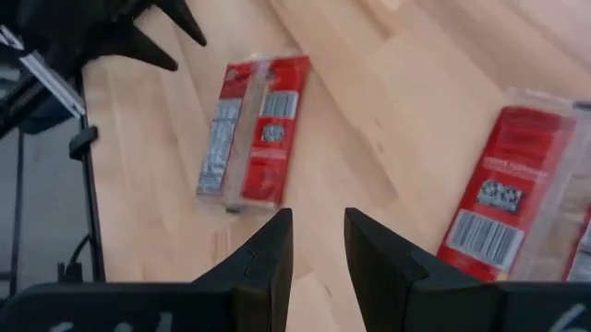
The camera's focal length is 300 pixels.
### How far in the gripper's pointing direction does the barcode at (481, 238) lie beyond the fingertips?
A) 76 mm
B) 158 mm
A

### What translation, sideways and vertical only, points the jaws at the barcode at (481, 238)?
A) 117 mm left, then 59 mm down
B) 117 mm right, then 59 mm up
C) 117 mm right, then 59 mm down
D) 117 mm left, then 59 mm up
C

